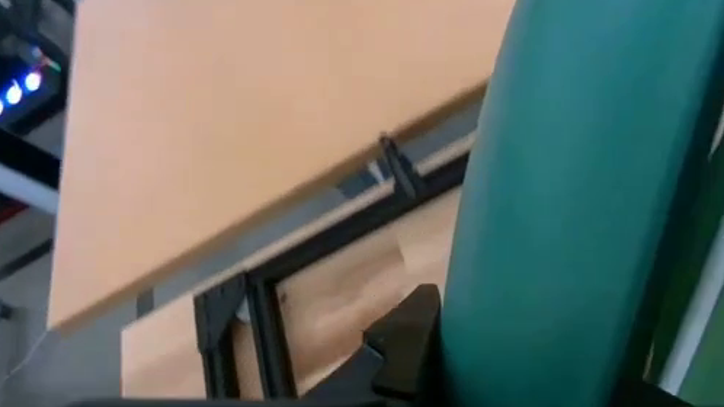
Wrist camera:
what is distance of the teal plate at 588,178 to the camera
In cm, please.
5.8

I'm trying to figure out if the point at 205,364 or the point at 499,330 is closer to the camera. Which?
point at 499,330

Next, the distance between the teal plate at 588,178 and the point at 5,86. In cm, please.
304.3

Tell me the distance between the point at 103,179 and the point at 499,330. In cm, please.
72.0

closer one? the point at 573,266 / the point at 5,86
point at 573,266

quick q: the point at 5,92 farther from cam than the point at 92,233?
Yes

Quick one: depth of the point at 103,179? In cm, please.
67.9

